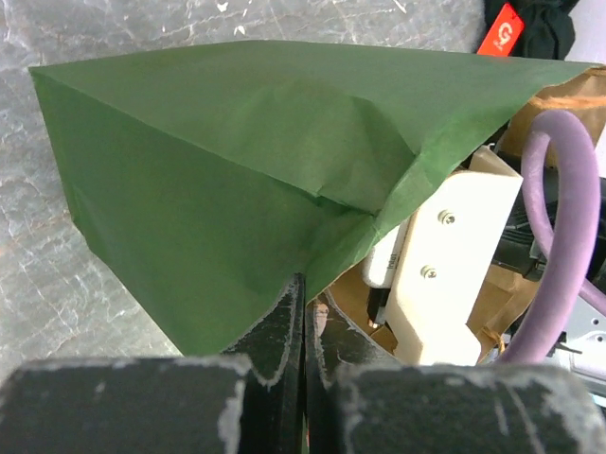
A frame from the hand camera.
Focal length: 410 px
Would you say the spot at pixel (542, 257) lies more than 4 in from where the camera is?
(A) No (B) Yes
B
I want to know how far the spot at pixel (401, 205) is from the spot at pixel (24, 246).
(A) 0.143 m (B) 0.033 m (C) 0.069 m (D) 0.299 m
D
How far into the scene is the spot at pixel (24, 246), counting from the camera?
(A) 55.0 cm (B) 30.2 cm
B
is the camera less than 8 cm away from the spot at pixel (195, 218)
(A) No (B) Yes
A
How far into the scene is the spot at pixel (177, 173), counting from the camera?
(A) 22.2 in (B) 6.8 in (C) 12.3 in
B
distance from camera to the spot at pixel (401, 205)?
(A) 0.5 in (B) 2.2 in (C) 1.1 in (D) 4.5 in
D
